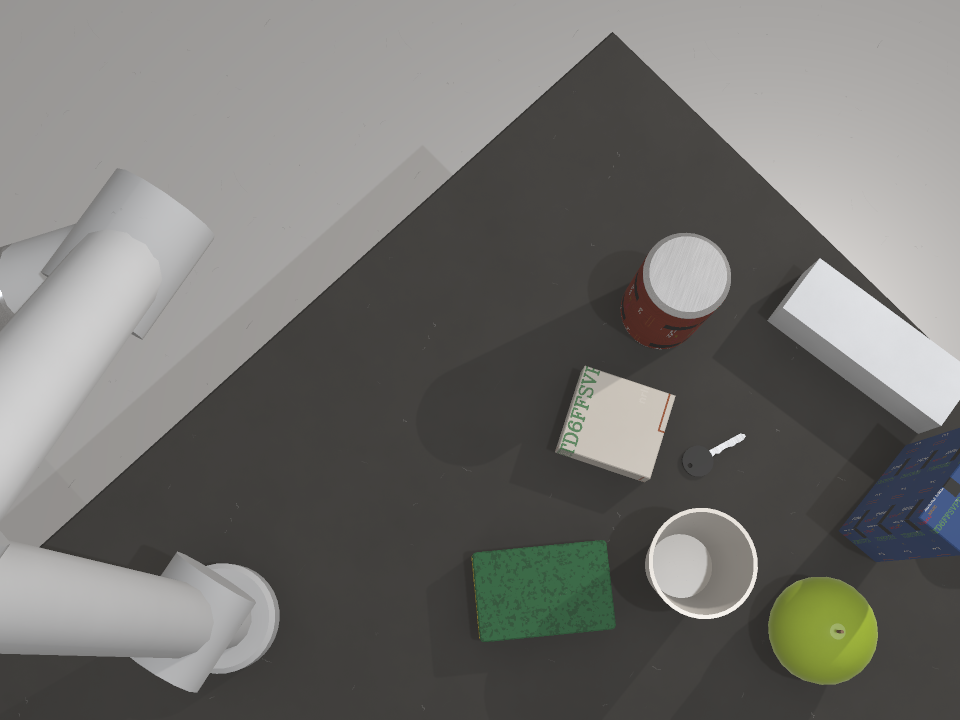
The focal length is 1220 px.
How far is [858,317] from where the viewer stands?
0.981 m

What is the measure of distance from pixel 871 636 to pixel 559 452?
0.901 feet

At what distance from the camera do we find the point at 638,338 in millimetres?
1006

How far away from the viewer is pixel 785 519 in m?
0.996

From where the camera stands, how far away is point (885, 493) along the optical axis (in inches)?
37.49

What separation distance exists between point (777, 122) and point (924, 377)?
1.053 metres

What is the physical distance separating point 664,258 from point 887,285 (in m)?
1.109

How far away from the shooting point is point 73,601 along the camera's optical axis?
553mm

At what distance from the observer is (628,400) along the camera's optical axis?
98.0 cm

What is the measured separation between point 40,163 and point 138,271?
1393 millimetres

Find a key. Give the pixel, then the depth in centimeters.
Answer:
(705,457), 100.0 centimeters

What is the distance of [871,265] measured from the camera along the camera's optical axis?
1903 millimetres

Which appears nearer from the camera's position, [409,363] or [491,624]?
[491,624]

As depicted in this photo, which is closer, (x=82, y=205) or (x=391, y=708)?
(x=391, y=708)

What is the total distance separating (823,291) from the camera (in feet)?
3.229

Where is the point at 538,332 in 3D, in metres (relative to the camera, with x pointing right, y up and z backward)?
(0.049, 0.023, -1.018)

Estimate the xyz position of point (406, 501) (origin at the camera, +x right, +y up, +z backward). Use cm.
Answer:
(-5.9, -11.4, -98.8)

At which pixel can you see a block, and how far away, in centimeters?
[870,347], 97.7 centimeters

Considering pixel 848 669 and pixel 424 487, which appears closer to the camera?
pixel 848 669
